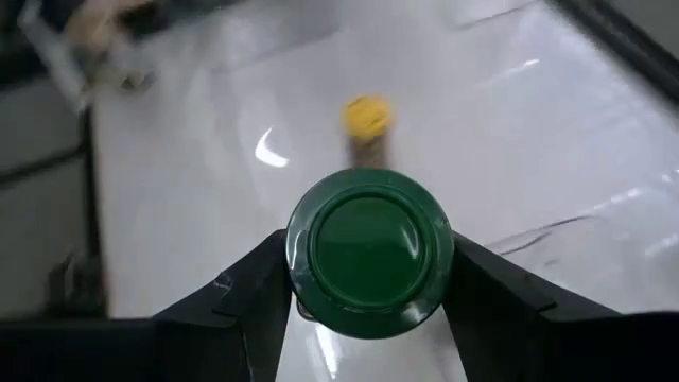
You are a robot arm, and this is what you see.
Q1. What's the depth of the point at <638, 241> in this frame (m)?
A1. 0.365 m

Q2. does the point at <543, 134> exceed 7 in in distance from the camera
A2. Yes

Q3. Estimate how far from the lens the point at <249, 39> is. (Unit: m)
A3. 0.573 m

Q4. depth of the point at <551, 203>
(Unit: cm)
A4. 39.4 cm

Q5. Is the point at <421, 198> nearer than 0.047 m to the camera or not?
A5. No

